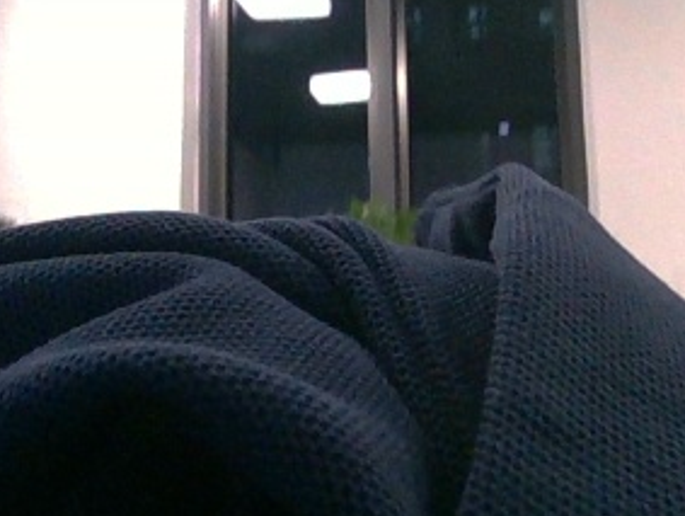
Distance between the point at (x=432, y=357) and the point at (x=226, y=362) please
Report lengths in cm. A rough figure will do.
2 cm.
How far is the point at (x=432, y=357) from where the picture was taken?
A. 12 cm
B. 8 cm
B.
I want to know how far the point at (x=226, y=362) is from the camera.
A. 11 cm
B. 17 cm
C. 7 cm
D. 25 cm
C.
How far back from the lens is the point at (x=490, y=456)?
A. 14 cm
B. 7 cm
B.
The point at (x=361, y=422) and the point at (x=490, y=456): distance? Report lengths in cm. A rough figure will do.
1 cm.
Need depth of the point at (x=591, y=238) from the camera.
A. 4 cm
B. 9 cm
B.
How far does the point at (x=361, y=422) lie from the point of view of this shot?
A. 7 cm
B. 5 cm
A.
